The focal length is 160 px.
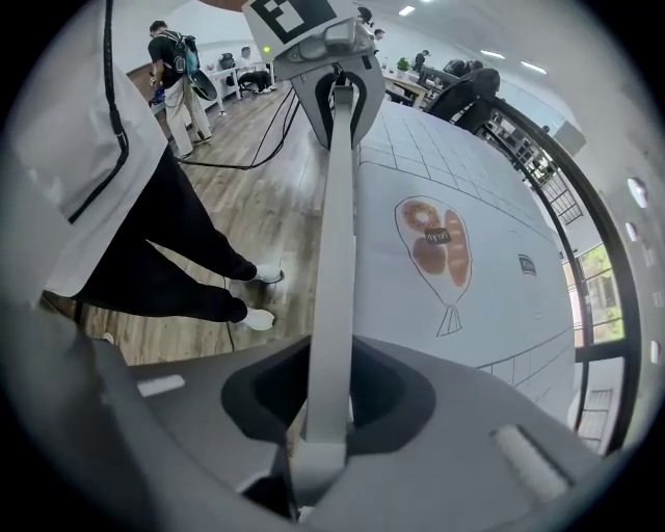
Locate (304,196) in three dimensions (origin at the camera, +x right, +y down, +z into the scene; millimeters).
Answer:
(-212, -504, 1174)

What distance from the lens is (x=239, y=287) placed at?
34.54 inches

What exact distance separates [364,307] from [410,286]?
60mm

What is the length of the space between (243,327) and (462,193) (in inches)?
42.41

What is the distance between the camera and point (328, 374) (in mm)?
68

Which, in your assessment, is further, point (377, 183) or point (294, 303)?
point (294, 303)

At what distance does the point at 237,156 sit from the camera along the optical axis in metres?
1.342

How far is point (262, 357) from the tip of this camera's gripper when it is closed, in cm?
5.0

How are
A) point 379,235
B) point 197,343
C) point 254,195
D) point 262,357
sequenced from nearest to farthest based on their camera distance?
point 262,357 < point 379,235 < point 197,343 < point 254,195

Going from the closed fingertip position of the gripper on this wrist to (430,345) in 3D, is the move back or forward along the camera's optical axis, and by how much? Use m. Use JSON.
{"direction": "forward", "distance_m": 0.035}

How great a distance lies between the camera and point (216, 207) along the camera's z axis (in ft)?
3.525

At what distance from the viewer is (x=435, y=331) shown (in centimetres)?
14.7

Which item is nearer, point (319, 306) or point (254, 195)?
point (319, 306)

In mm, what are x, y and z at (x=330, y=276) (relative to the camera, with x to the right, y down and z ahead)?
(-1, 9, 88)

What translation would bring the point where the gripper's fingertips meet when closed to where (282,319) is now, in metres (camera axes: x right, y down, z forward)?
(-0.276, 0.279, 0.733)

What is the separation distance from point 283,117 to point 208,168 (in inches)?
53.25

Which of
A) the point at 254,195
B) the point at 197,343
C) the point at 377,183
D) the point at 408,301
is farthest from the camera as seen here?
the point at 254,195

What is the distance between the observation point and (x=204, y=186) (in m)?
1.151

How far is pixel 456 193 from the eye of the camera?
0.242m

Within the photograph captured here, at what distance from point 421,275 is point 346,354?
5.64 inches

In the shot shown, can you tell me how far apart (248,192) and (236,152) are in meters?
0.766

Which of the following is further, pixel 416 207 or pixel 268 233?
pixel 268 233

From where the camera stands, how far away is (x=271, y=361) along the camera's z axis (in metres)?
0.064

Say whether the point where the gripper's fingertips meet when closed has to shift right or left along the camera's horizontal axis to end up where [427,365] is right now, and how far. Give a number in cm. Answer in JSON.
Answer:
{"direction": "right", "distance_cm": 5.0}

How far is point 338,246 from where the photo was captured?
0.094m

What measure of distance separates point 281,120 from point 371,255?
8.646 feet

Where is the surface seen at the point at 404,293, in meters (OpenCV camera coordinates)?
(0.080, 0.036, 0.162)
